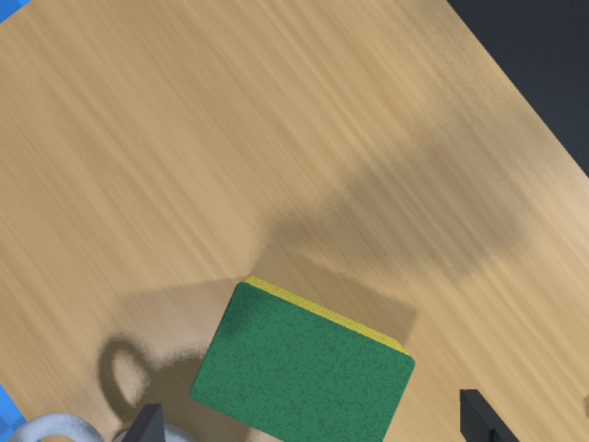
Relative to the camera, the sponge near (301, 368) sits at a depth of 21.0 cm.
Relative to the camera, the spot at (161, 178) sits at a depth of 25.6 cm.
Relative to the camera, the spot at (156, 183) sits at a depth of 25.6 cm.
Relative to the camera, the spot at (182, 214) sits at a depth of 25.5 cm.
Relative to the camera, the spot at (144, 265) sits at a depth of 25.4 cm.
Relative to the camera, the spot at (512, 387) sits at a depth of 24.7 cm.
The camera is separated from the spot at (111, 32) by 26.0 cm.
